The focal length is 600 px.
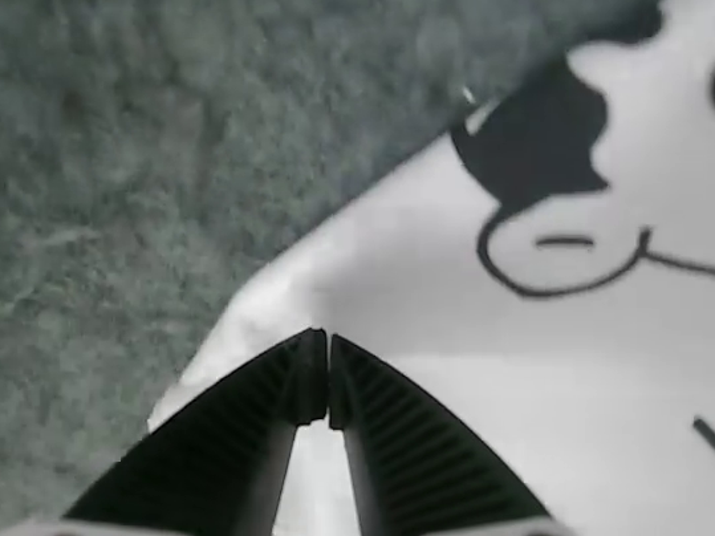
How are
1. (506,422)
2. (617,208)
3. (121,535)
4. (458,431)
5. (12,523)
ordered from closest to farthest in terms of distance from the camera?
(121,535) → (458,431) → (617,208) → (506,422) → (12,523)

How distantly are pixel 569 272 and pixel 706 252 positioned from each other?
1.10 inches

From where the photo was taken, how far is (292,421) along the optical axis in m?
0.12

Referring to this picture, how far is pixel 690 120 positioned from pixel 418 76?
5.1 centimetres

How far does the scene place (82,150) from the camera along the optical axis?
0.396ft

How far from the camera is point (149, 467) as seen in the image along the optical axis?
9.0cm

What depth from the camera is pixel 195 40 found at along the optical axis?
0.11 metres

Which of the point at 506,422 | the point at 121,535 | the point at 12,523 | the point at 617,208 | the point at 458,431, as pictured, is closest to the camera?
the point at 121,535

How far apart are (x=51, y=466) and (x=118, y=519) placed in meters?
0.11

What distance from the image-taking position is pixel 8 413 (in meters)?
0.16

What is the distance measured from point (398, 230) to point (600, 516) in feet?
0.33

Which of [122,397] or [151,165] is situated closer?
[151,165]

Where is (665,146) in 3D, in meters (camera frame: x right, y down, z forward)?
(0.059, -0.023, 0.113)

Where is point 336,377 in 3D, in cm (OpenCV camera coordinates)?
(-0.4, 2.2, 12.2)

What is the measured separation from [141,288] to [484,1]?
9.5cm

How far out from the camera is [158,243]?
0.13 metres

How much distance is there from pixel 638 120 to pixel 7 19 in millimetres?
117

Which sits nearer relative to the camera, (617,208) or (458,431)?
(458,431)

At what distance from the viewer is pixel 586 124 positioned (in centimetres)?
11.1

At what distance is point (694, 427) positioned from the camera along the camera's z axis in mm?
152

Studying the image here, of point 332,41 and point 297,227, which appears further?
point 297,227

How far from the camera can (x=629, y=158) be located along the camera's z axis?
115 mm

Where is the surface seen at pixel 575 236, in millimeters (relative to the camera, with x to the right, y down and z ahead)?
(46, -7, 125)
